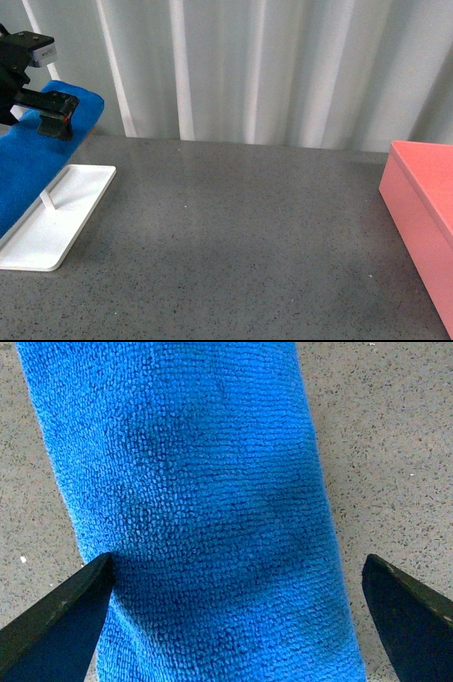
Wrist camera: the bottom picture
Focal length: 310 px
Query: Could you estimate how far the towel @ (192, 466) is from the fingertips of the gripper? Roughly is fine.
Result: 4 centimeters
